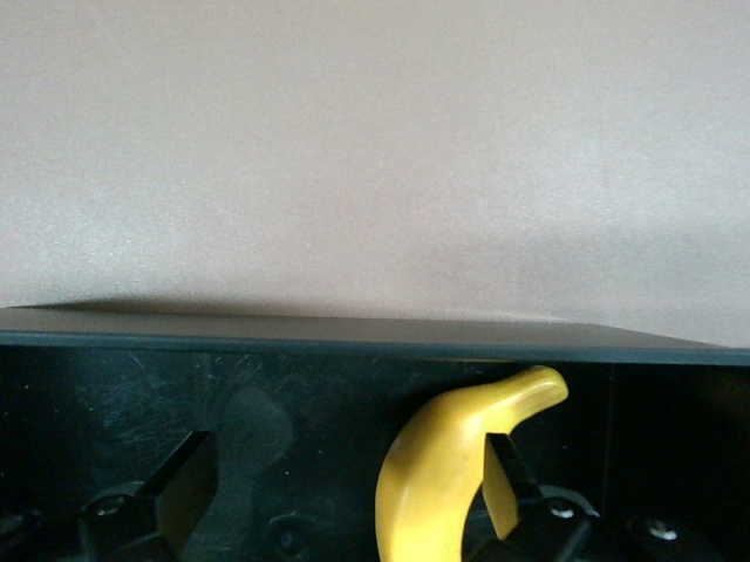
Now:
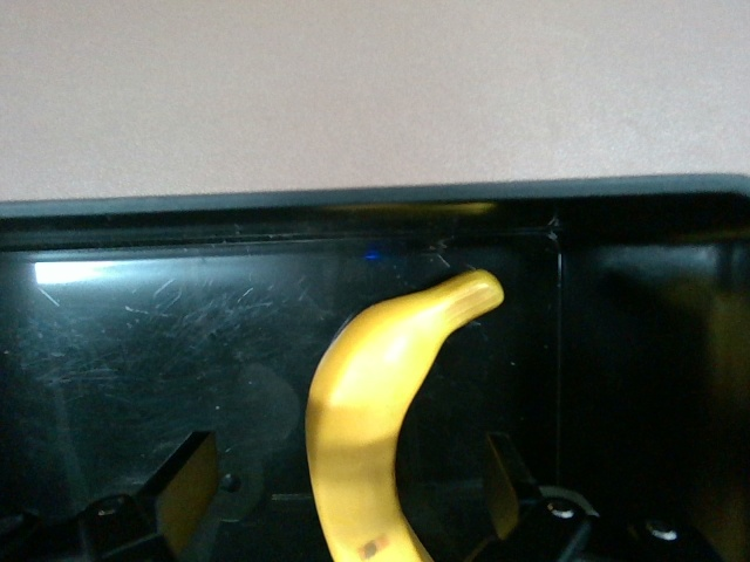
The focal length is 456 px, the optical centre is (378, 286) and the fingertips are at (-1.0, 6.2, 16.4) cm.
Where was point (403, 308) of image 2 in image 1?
[476, 400]
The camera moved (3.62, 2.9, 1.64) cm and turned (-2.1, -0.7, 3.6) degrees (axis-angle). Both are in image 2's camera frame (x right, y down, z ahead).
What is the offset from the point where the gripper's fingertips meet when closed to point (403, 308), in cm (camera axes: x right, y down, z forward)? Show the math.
Match in image 1: (476, 400)
Lens distortion: small
Without the rotation = (476, 400) rotated by (2.1, 0.7, -3.6) degrees = (487, 376)
Shift in x = 487 - 403 = 84 px
Pixels from centre = 487 - 378 = 109 px
Depth = (focal length * move right - pixels from centre * move ahead) / shift = (456 * 3.62 - 109 * 1.64) / 84 = (1650.72 - 178.76) / 84 = 1471.96 / 84 = 17.5 cm
Right of the camera = (x - centre x) * depth / focal length = (403 - 378) * 17.5 / 456 = 1.0 cm
Down from the camera = (y - centre y) * depth / focal length = (308 - 286) * 17.5 / 456 = 0.8 cm
From the fingertips = (right, down, depth) - fingertips = (1.0, 0.8, 17.5) - (-1.0, 6.2, 16.4) = (2.0, -5.4, 1.1) cm
Between the fingers? no
